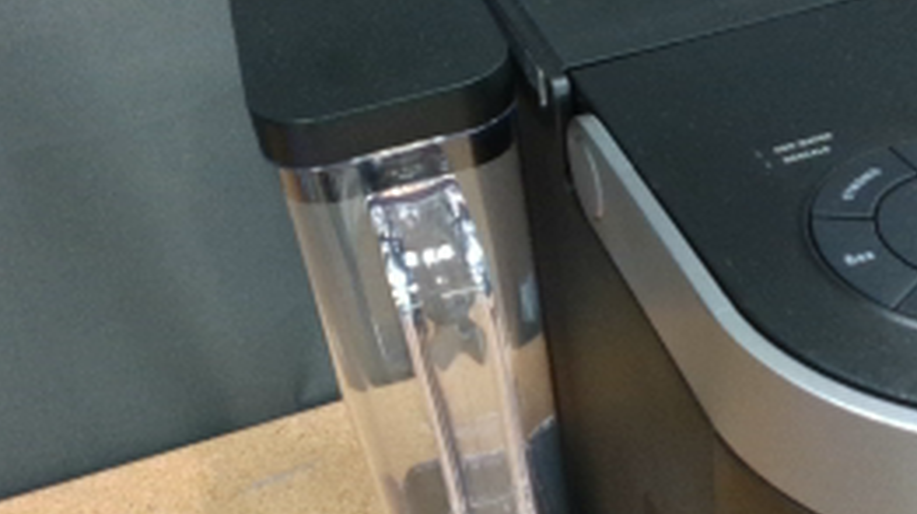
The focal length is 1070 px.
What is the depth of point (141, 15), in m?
0.506
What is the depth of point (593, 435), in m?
0.369
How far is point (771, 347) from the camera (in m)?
0.206
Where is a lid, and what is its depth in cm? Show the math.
Pixel: (372, 50)
Opposite edges: (244, 76), (488, 15)
Apparent size = sqrt((488 - 244)**2 + (76 - 15)**2) = 252 px
Actual size ~ 7.5 cm
Distance = focal length * actual size / apparent size = 1070 * 7.5 / 252 = 31.8 cm
